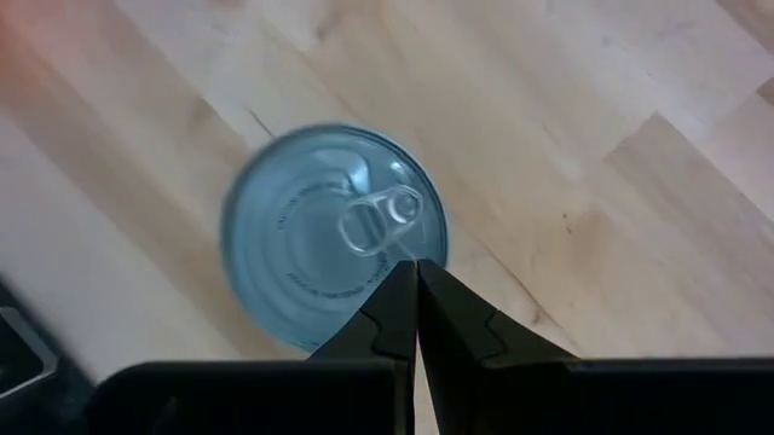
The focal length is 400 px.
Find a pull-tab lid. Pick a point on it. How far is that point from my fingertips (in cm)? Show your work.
Where the fingertips would meet: at (422, 280), depth ≈ 10.9 cm
Pull-tab lid: at (334, 210), depth ≈ 14.4 cm
Forward = object depth - fingertip depth = 14.4 - 10.9 = 3.5 cm
Right of the fingertips ≈ -2.9 cm
Down from the fingertips ≈ -2.0 cm
Distance = sqrt(forward^2 + right^2 + down^2) = sqrt(3.5^2 + (-2.9)^2 + (-2.0)^2) = 5.0 cm
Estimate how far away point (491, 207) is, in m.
0.17
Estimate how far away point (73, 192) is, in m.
0.19
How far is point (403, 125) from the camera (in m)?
0.17
